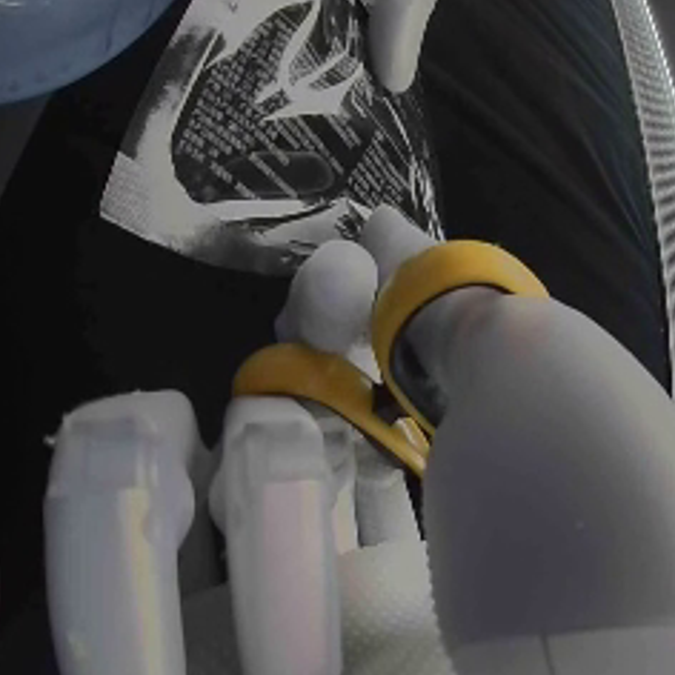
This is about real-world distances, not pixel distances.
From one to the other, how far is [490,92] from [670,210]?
0.904m

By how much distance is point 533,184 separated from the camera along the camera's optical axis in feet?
3.085

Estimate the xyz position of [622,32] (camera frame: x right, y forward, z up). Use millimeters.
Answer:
(1397, 1400, 1331)

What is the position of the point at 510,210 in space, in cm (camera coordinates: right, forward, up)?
(43.1, 89.1, 26.7)

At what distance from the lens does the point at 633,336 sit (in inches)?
39.15

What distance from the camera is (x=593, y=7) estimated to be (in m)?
1.388

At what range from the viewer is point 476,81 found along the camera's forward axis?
0.937 metres

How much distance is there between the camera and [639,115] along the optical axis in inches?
50.32

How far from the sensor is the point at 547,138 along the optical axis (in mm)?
1004

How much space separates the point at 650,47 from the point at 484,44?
3.757 feet

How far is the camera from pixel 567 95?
1.100 meters

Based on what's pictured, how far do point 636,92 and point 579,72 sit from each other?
0.479 meters

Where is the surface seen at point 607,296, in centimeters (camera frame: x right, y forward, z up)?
(82.1, 98.1, 11.3)

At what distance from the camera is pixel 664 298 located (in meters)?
1.093

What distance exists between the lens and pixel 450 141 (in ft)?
2.820
